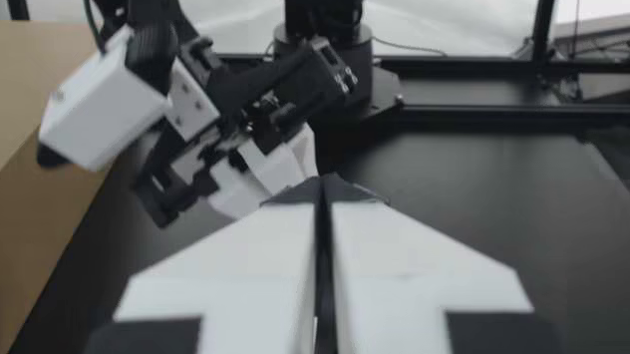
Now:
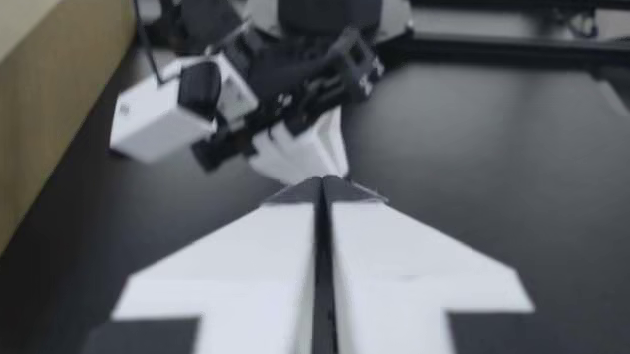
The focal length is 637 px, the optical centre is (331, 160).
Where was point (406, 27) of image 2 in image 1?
[396, 100]
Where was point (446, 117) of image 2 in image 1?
[439, 185]
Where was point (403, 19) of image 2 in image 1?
[393, 92]
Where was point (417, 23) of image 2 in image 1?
[406, 96]
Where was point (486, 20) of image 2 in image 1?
[474, 89]
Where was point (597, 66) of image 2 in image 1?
[582, 129]
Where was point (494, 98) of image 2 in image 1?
[485, 164]
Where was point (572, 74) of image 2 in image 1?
[559, 137]
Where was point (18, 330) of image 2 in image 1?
out of view
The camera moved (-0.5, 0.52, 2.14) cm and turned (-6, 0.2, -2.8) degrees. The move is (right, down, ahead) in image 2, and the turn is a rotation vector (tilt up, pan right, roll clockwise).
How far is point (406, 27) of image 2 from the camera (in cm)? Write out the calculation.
In image 1: (396, 100)
Lens distortion: small
Without the rotation = (396, 100) rotated by (6, -0.2, 2.8) degrees = (399, 35)
Shift in y = 35 - 27 = 8 px, too small to triangulate
Depth by eye ≈ 74.1 cm
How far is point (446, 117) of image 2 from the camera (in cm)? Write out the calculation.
In image 1: (439, 185)
Lens distortion: small
Without the rotation = (439, 185) rotated by (6, -0.2, 2.8) degrees = (437, 123)
Shift in x = 437 - 446 = -9 px, too small to triangulate
Depth by eye ≈ 62.7 cm
